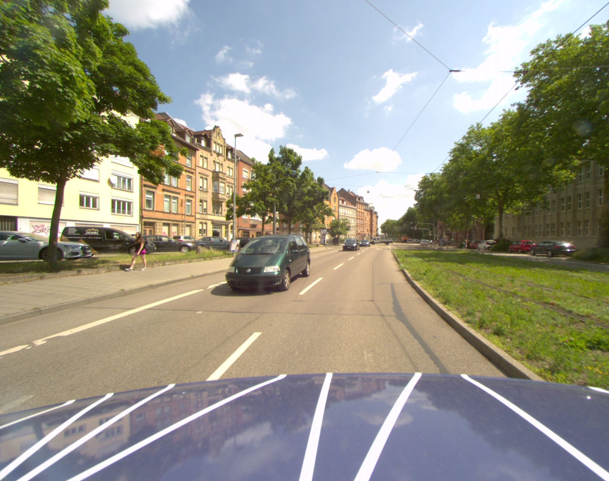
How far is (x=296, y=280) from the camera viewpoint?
10695mm

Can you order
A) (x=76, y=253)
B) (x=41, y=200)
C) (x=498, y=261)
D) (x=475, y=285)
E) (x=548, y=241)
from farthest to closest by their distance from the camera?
(x=548, y=241)
(x=41, y=200)
(x=498, y=261)
(x=76, y=253)
(x=475, y=285)

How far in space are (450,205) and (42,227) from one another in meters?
49.7

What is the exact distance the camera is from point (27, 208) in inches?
904

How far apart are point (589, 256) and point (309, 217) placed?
28.7 metres

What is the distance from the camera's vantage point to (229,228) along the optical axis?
161 ft

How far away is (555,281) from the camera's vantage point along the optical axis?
8.03 meters

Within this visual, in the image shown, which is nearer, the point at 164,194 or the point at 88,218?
the point at 88,218

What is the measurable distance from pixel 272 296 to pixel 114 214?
29087mm

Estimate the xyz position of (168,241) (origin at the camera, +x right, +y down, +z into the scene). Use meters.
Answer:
(-9.53, 0.08, 19.82)

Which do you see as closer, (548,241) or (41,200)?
(41,200)

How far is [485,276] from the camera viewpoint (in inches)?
370

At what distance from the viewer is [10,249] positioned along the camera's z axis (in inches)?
489

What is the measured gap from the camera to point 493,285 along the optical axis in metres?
7.55

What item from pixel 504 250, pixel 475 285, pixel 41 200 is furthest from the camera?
pixel 504 250

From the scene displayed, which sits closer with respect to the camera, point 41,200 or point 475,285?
point 475,285

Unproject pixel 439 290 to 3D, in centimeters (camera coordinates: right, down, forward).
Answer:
(334, 122, 614)

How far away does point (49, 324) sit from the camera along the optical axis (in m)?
5.92

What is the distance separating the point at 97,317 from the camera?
6381mm

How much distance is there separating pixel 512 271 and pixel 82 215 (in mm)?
33723

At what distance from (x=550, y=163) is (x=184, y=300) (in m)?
25.3

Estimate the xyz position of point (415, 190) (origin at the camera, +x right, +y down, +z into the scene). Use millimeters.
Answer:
(30086, -13469, 67766)

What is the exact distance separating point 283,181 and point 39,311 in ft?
65.6
